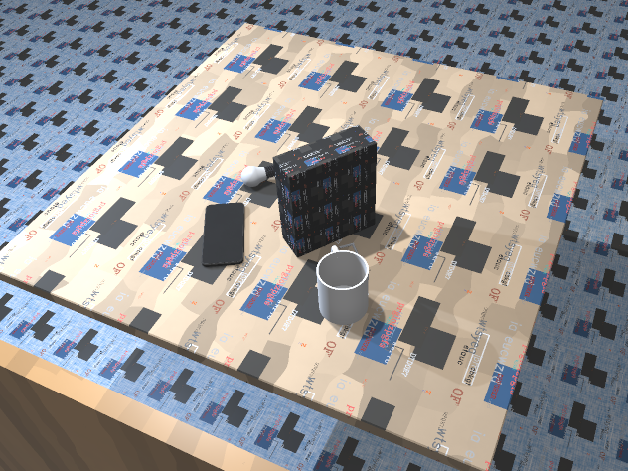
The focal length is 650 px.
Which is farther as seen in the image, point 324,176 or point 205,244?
point 205,244

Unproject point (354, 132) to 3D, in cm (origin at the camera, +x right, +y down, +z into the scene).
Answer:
(6.8, -17.4, 110.4)

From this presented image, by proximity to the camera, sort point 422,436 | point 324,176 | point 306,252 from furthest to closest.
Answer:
point 306,252, point 324,176, point 422,436

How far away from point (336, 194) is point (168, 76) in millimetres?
1943

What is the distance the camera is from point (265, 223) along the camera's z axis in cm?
124.0

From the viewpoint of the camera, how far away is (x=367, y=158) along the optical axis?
109.5cm

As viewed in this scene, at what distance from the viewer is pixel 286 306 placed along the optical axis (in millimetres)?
1100

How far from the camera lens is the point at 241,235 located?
1208mm

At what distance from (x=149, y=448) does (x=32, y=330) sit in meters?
1.56

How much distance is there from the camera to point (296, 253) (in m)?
1.17

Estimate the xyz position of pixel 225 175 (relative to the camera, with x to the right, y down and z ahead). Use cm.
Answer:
(-18.2, -12.3, 134.1)

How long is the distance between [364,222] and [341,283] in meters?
0.14

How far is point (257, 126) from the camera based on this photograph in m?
1.45

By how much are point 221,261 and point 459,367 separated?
451 mm

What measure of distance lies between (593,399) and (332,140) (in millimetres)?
1079

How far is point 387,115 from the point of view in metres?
1.45

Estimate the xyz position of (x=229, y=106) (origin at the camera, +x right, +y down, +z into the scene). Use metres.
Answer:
(-0.196, -0.297, 1.507)

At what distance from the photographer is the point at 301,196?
1.07 meters

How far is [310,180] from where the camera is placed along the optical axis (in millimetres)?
1062

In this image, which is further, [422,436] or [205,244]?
[205,244]

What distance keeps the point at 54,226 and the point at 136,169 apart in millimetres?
205

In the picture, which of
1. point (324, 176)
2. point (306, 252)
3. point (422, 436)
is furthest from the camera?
point (306, 252)
